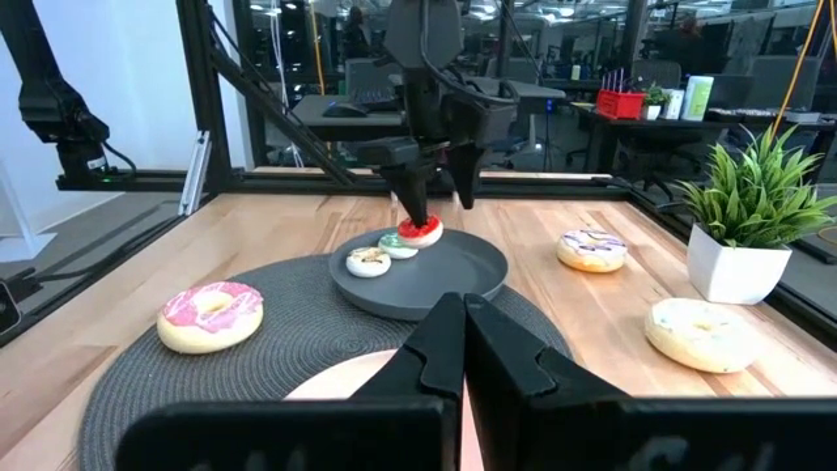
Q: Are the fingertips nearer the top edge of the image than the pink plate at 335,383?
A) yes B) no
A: A
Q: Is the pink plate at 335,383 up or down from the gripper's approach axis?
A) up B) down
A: B
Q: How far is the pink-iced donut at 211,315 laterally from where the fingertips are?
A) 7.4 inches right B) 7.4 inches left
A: B
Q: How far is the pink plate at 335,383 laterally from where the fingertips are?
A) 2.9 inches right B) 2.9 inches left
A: B
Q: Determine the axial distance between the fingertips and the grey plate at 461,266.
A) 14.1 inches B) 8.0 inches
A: A
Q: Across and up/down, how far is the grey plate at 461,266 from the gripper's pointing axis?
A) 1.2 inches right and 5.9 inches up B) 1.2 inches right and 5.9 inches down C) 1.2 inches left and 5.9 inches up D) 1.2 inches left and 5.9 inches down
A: B
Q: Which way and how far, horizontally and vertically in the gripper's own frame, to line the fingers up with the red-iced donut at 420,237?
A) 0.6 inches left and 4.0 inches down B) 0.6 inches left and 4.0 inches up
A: A
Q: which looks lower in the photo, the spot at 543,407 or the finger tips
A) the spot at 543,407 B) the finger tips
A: A
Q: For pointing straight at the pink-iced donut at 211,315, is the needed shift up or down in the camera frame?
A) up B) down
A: B
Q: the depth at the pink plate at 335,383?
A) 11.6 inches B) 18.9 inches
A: A
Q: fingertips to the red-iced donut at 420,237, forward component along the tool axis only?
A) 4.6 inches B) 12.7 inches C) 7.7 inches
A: B
